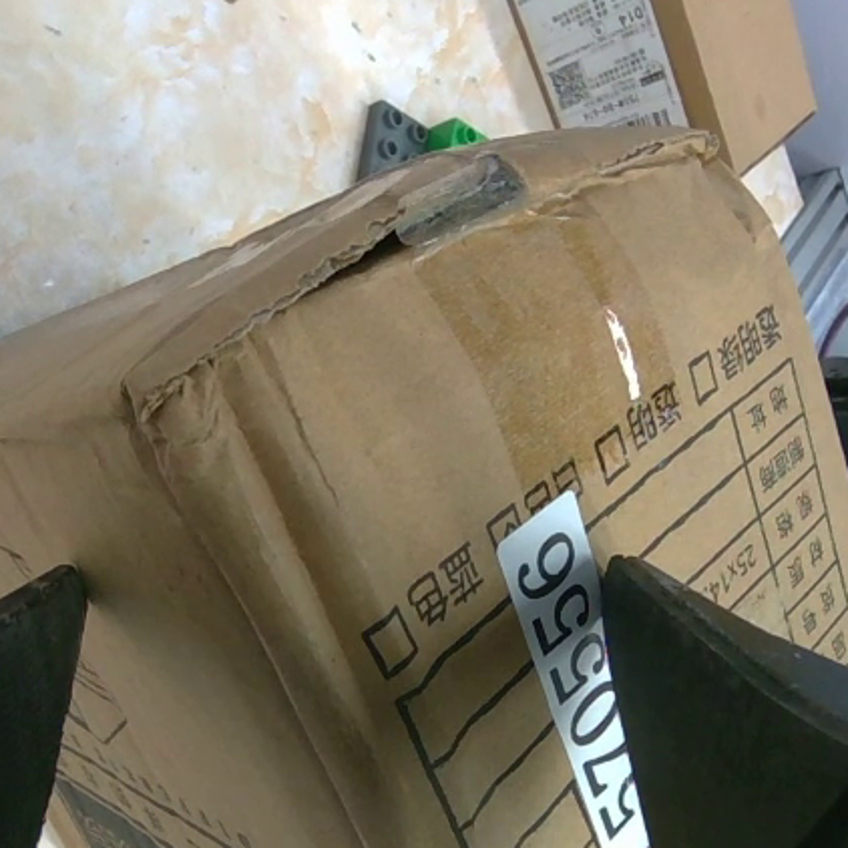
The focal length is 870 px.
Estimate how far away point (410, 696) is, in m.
0.122
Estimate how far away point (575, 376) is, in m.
0.143
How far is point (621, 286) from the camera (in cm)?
15.0
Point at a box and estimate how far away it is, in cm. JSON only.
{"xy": [666, 55], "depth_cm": 45.0}
